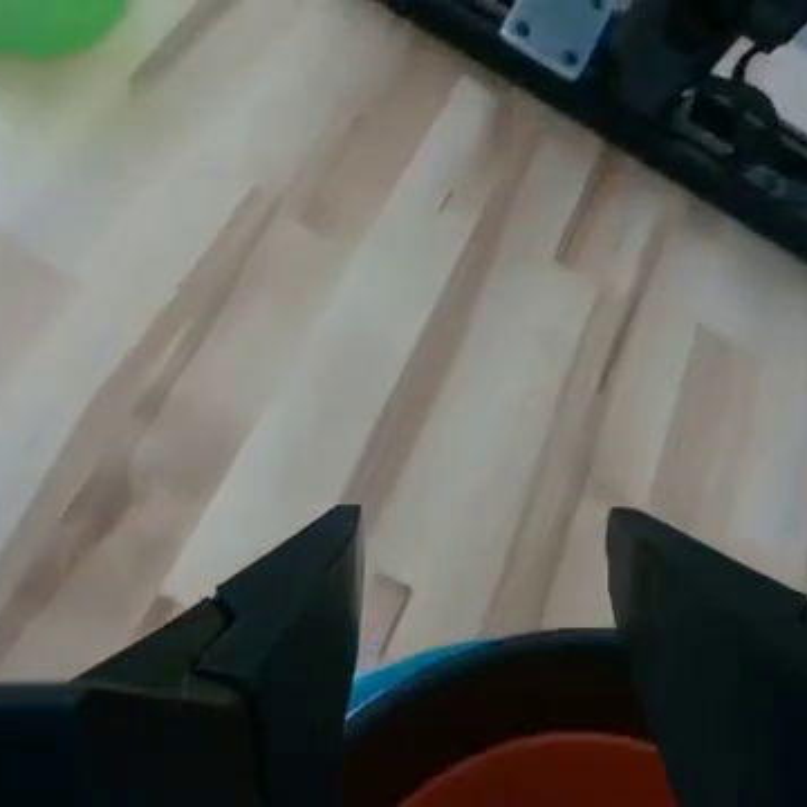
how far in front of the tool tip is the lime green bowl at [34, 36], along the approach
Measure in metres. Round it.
It's 0.25 m.

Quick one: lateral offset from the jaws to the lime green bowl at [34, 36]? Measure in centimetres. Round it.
18 cm to the left, roughly.

